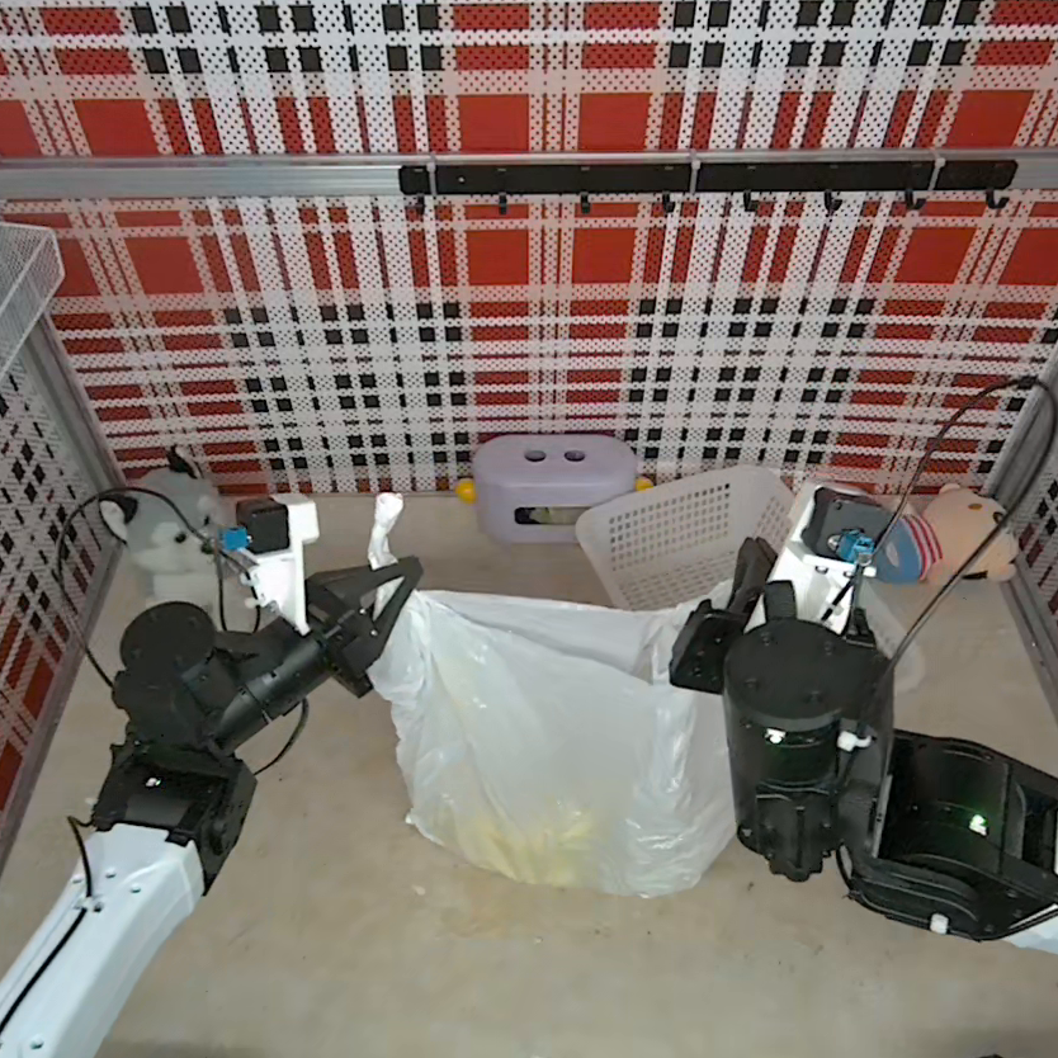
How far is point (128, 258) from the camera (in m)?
0.997
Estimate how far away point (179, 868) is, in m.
0.540
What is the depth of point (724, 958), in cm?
86.7
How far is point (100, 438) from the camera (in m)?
1.173
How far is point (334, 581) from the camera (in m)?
0.661
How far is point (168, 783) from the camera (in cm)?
58.5
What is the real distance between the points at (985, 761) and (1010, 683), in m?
0.718
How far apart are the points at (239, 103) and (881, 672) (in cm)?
80.9
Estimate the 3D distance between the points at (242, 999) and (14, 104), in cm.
86.1
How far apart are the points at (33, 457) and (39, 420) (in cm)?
4.8
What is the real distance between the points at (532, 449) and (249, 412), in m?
0.362
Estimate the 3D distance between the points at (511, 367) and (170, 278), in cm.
39.6
